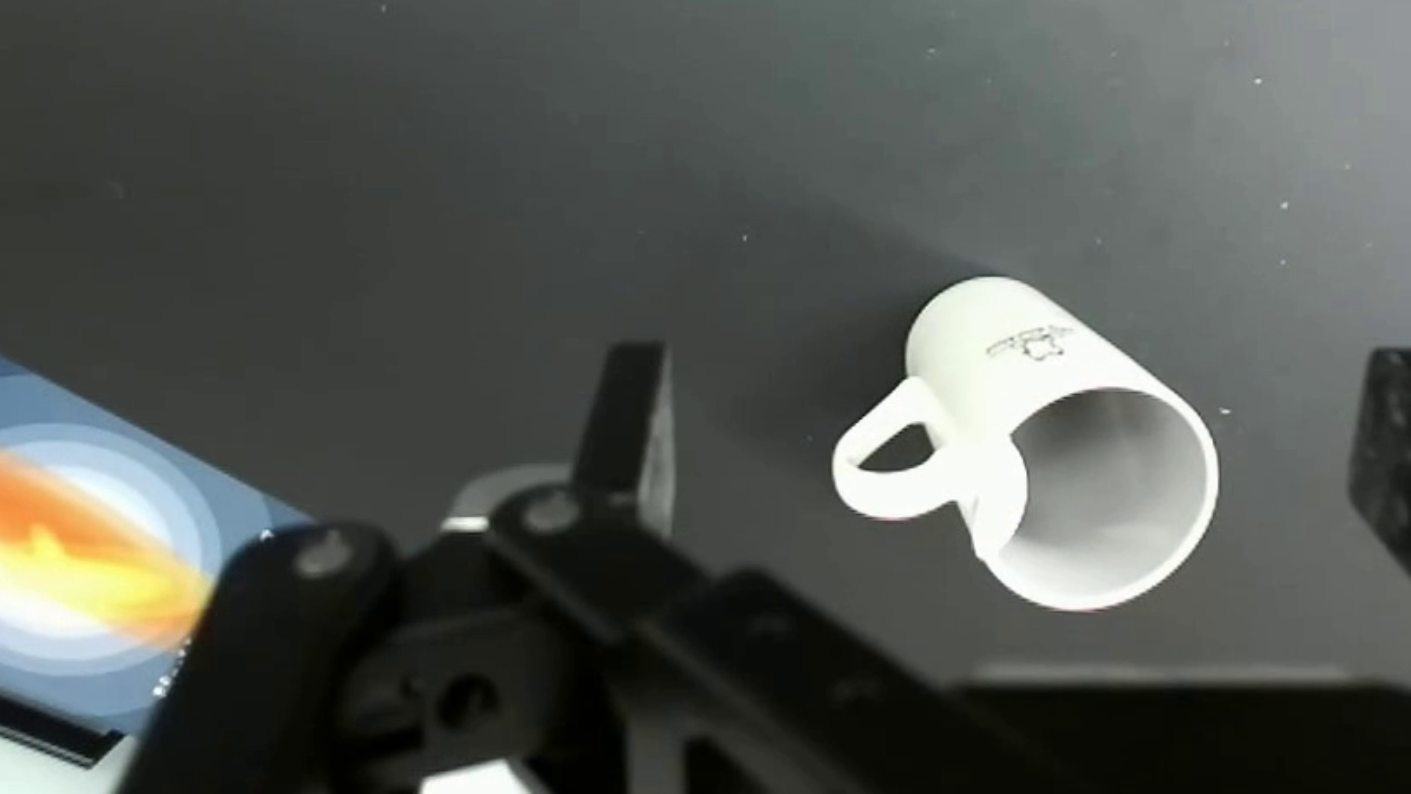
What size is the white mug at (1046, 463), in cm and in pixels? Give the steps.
Physical span ≈ 12.4 cm
Edges: (906, 375), (1190, 554)
Span in the image = √((1190 − 906)² + (554 − 375)²) = 336 px
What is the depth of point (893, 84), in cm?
50.1
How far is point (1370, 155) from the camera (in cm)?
54.0
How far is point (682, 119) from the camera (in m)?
0.49
